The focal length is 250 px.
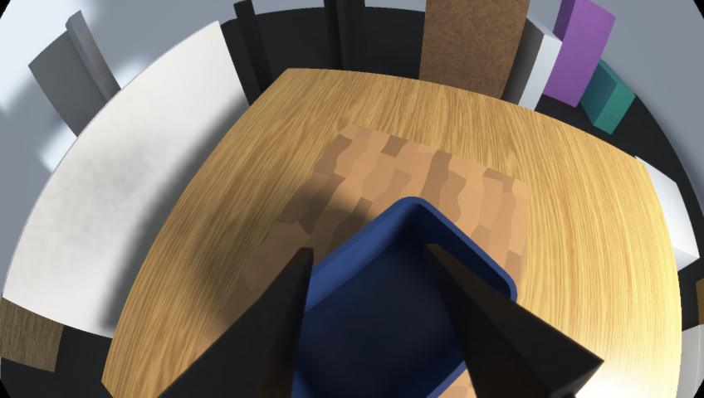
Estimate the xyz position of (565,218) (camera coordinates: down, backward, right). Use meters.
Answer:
(0.027, -0.253, 0.301)

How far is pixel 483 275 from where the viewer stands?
175mm

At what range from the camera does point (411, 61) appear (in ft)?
6.541

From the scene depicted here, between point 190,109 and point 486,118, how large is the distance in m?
0.617

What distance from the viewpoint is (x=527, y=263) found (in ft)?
0.753

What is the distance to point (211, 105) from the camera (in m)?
0.518

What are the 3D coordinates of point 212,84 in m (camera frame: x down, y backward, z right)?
(-0.286, -0.498, -0.346)

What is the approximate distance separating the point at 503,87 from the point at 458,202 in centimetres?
140.4

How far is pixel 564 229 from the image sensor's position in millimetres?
245

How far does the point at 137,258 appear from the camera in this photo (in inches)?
15.12

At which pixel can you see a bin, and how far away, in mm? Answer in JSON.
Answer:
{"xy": [387, 310], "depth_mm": 217}

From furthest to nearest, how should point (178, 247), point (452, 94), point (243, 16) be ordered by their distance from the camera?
point (243, 16), point (452, 94), point (178, 247)

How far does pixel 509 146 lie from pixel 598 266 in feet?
0.764

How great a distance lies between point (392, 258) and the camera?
0.809 ft

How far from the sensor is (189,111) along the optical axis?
45.8 centimetres

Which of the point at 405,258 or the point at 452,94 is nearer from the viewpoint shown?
the point at 405,258

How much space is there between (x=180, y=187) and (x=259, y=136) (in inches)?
11.61

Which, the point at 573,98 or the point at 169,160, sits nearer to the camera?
the point at 169,160
